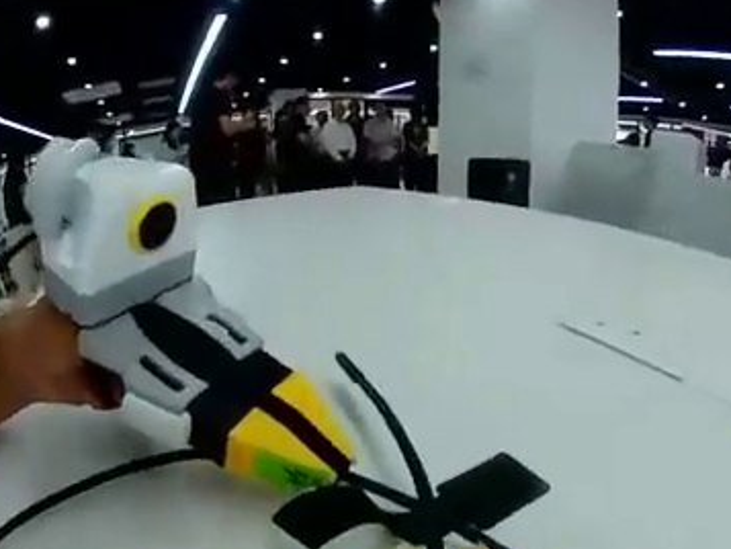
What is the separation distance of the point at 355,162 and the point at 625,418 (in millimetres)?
5630

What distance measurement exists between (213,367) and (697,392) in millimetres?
308

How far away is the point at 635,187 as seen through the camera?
4.415ft

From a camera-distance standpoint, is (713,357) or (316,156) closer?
(713,357)

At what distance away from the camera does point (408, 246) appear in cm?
67.6

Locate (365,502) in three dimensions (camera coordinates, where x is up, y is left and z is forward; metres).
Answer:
(-0.078, 0.002, 0.134)

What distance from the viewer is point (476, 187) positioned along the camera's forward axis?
8.795ft

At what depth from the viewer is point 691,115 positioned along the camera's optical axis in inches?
172.10

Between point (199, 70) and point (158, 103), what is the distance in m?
0.997

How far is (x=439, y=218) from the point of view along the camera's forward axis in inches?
38.12

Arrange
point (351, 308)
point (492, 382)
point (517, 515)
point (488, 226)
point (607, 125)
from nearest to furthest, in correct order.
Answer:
point (517, 515), point (492, 382), point (351, 308), point (488, 226), point (607, 125)

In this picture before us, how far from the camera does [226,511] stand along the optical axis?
0.561 ft

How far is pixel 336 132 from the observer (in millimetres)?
5448

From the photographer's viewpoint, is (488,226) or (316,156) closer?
(488,226)

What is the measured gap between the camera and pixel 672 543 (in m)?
0.120

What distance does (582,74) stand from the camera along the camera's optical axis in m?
2.578

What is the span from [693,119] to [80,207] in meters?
6.540

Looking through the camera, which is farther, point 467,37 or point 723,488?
point 467,37

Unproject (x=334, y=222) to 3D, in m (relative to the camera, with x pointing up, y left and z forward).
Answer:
(0.118, 0.070, 0.962)

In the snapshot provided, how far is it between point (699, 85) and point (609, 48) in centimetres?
311.2

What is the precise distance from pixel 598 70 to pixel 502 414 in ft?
10.946

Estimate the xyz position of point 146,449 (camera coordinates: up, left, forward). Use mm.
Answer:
(-96, 134, 216)

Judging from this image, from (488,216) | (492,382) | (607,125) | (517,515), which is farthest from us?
(607,125)
